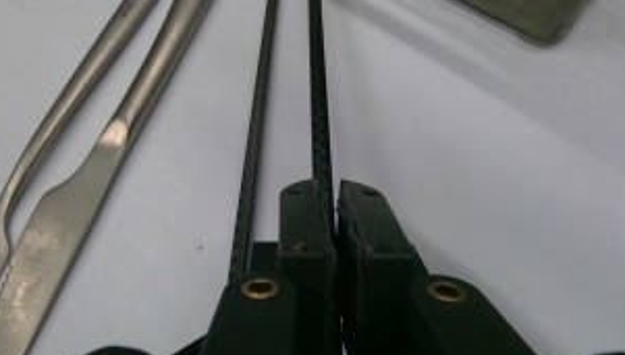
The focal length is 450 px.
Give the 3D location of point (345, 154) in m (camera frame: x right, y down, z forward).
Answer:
(0.011, -0.008, 0.157)

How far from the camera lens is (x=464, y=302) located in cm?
6.7

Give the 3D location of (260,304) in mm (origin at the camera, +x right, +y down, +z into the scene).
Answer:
(-7, 18, 64)

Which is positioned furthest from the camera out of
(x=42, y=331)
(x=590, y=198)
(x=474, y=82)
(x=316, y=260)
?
(x=474, y=82)

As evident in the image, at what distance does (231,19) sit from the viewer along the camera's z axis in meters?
0.185

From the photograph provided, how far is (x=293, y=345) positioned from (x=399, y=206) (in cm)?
9.7

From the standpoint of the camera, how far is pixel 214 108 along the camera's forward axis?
0.166 metres

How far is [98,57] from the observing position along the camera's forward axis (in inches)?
6.88

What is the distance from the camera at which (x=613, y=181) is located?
0.153m

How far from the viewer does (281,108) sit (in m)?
0.165

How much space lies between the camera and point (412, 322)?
6.6 cm

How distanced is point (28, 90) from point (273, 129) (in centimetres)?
9.9

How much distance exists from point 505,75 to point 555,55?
0.074 feet

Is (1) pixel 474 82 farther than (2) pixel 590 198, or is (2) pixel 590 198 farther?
(1) pixel 474 82

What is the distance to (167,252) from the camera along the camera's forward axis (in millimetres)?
141

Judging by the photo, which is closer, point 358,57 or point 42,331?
point 42,331

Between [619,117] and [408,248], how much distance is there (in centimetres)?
13.2
